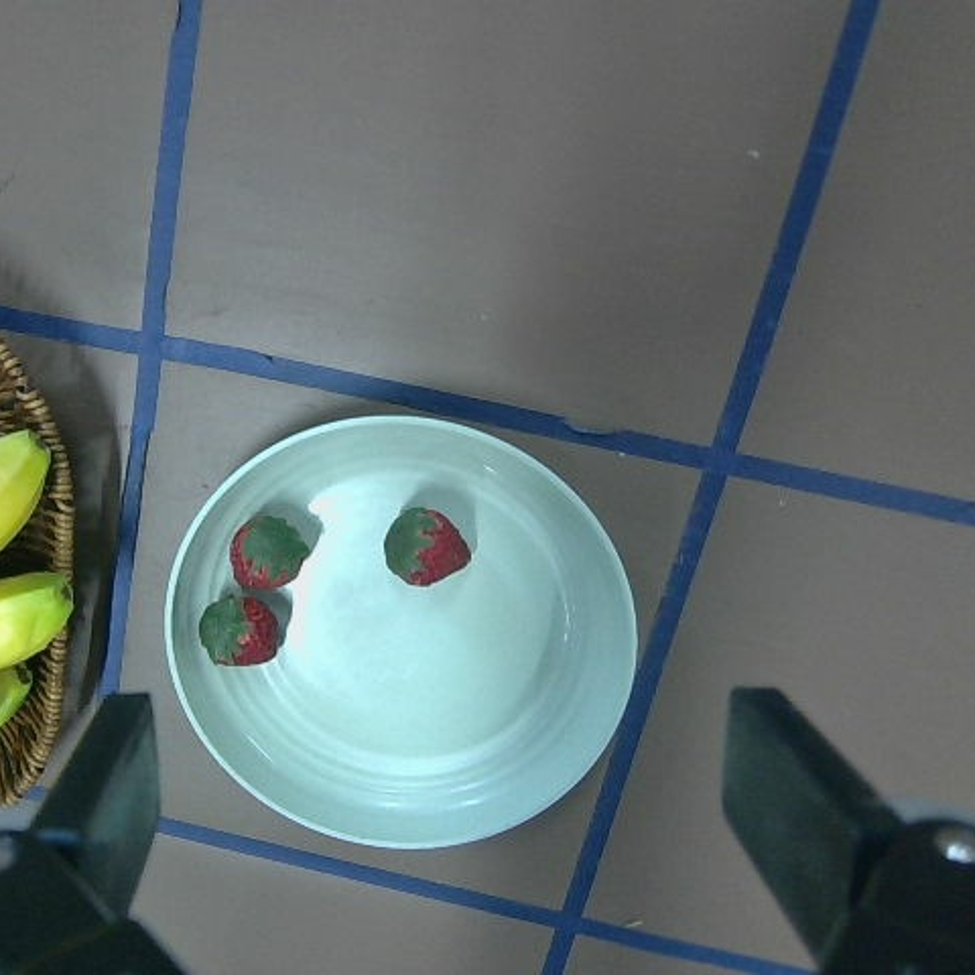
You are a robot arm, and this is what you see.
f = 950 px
How far are the strawberry at pixel [427, 549] and the plate at pixel [419, 720] from each other? (Unit: mm) Leave out the unit. -> 95
teleop here, will the plate fit between the pads at 320 mm open? Reply YES or NO. -> YES
For this image, determine the depth of the strawberry at pixel [427, 549]. (Unit: mm) Leave out the unit. -> 375
camera to the plate distance pls
(Unit: mm) Leave out the unit. -> 426
